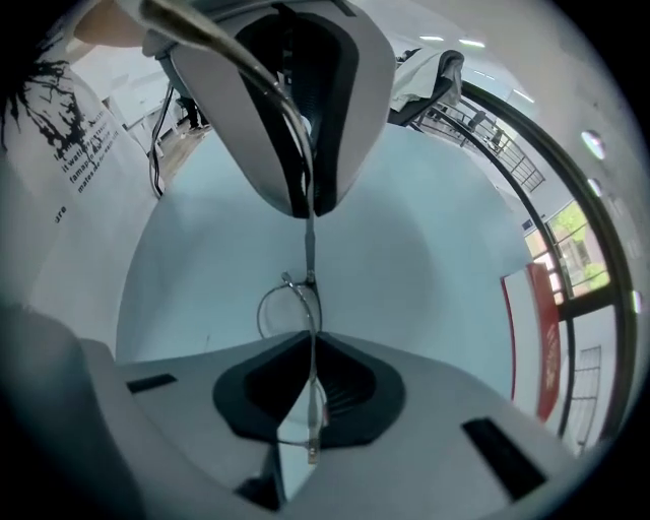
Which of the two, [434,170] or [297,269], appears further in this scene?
[434,170]

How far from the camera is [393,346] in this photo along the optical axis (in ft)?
0.397

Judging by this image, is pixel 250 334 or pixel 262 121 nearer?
pixel 262 121

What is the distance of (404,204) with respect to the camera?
19.5 cm

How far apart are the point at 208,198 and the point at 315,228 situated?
0.553 feet

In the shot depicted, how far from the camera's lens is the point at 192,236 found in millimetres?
163

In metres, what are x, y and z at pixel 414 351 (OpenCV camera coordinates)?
(0.092, 0.088, 0.118)

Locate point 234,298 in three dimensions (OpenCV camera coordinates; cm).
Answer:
(-8.2, 3.8, 13.6)

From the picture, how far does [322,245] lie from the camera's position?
0.529 feet

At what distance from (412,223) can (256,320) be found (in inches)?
8.43

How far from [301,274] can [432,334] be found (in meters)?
0.147

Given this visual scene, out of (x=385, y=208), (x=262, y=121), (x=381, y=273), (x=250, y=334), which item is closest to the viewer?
(x=262, y=121)

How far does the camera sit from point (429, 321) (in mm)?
130

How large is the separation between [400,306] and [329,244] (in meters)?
0.097

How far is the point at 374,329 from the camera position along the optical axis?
0.419 ft

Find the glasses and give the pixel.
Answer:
(287, 310)

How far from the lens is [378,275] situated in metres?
0.149

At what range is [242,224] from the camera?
6.71 inches
